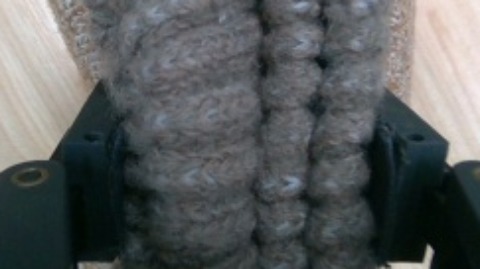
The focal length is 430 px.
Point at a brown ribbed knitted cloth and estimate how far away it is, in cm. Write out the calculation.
Pixel: (222, 2)
Opposite edges: (105, 83), (382, 83)
Apparent size = 382 - 105 = 277 px
True size: about 5.3 cm
Depth = focal length * true size / apparent size = 430 * 5.3 / 277 = 8.2 cm
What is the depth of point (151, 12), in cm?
7.8
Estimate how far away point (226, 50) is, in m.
0.078
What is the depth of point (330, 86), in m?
0.077
